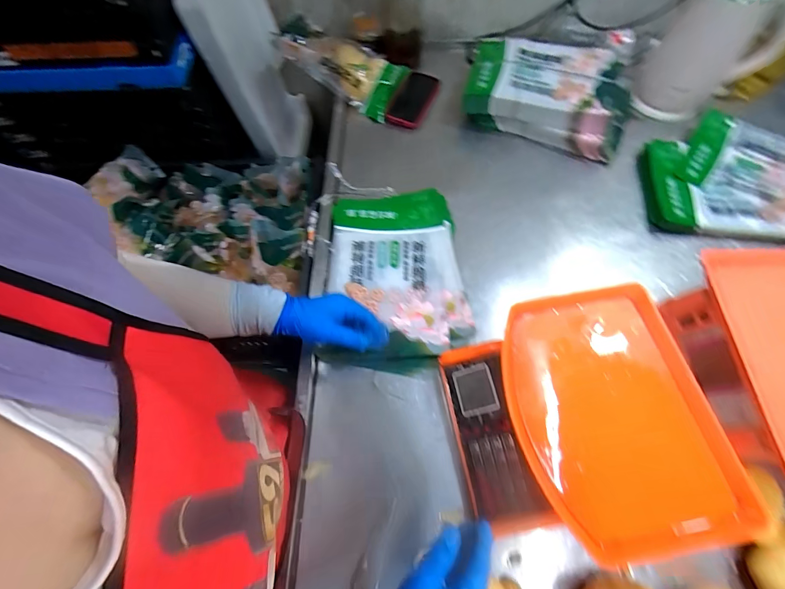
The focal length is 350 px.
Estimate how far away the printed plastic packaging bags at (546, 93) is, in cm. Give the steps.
Edges: (469, 70), (630, 112)
Actual span ~ 36.3 cm
Span in the image = sqrt((630 - 469)**2 + (112 - 70)**2) = 166 px
Depth = focal length * actual span / span in the image = 350 * 36.3 / 166 = 76.5 cm
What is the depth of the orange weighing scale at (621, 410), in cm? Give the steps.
Edges: (562, 294), (625, 567)
Actual span ~ 36.6 cm
Span in the image = sqrt((625 - 562)**2 + (567 - 294)**2) = 280 px
Depth = focal length * actual span / span in the image = 350 * 36.6 / 280 = 45.8 cm
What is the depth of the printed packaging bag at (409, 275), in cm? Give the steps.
Edges: (401, 193), (401, 360)
Actual span ~ 28.7 cm
Span in the image = 360 - 193 = 167 px
Depth = focal length * actual span / span in the image = 350 * 28.7 / 167 = 60.1 cm
